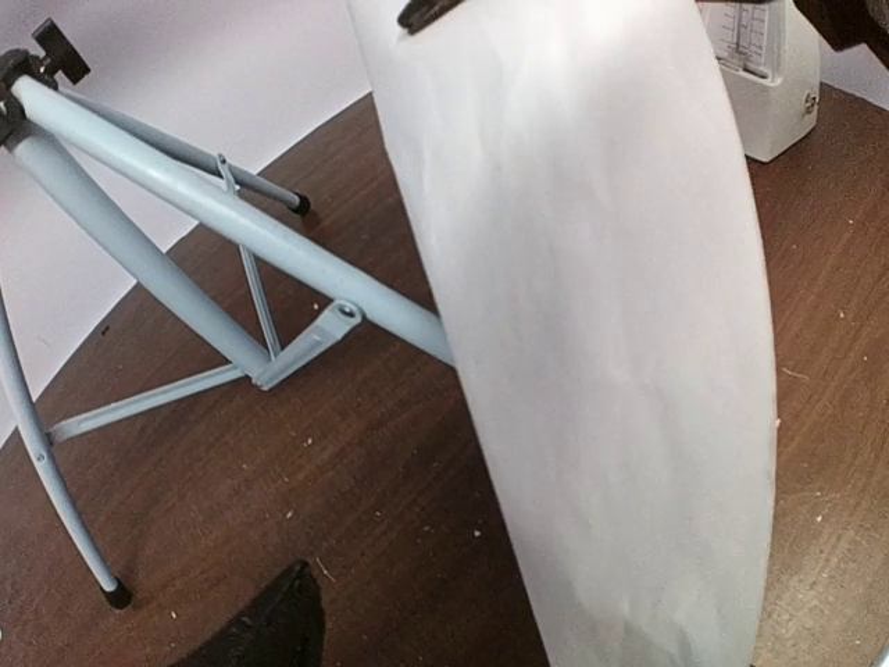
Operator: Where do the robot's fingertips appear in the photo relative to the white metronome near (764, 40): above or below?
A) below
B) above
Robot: A)
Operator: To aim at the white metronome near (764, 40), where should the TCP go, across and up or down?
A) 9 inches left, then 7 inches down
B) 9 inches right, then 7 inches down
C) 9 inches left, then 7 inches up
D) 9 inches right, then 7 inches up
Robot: D)
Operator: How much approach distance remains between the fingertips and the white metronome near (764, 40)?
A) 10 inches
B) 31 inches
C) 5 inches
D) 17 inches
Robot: A)
